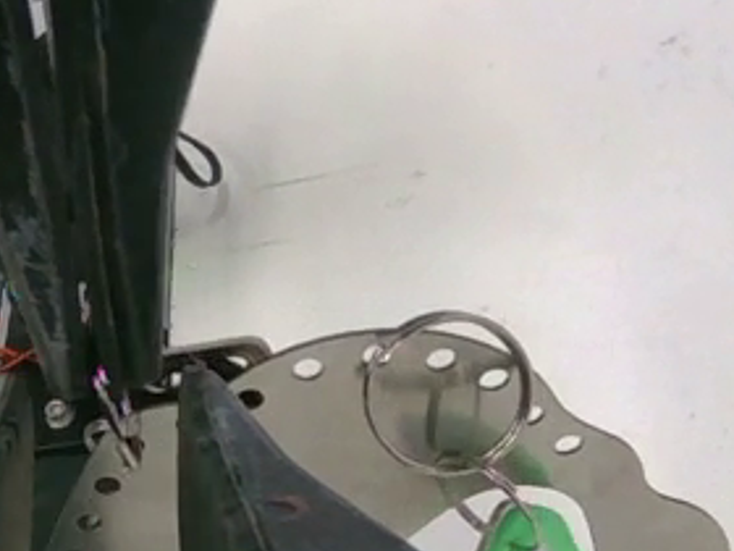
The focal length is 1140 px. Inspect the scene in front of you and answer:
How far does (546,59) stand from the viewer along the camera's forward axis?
61.6cm

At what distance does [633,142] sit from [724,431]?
0.165 m

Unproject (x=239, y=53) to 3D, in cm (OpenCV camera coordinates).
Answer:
(-7.7, -13.1, 67.0)

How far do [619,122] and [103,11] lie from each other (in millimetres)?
491

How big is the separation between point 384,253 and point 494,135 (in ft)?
0.297

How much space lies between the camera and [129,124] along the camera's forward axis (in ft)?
0.371

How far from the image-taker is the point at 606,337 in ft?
1.585

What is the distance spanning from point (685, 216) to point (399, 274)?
12.1cm

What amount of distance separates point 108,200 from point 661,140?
468mm

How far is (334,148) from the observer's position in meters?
0.595

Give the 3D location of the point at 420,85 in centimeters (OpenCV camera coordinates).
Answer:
(2.5, -10.1, 61.9)

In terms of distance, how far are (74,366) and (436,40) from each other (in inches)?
21.03

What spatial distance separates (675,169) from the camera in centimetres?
54.3

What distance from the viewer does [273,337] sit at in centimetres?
50.9

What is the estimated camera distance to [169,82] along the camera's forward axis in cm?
11.2

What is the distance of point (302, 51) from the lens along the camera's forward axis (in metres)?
0.660

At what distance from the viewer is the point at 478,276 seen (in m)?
0.517

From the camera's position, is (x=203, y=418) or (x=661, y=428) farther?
(x=661, y=428)

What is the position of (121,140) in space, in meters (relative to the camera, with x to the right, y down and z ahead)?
(-0.025, -0.014, 0.114)
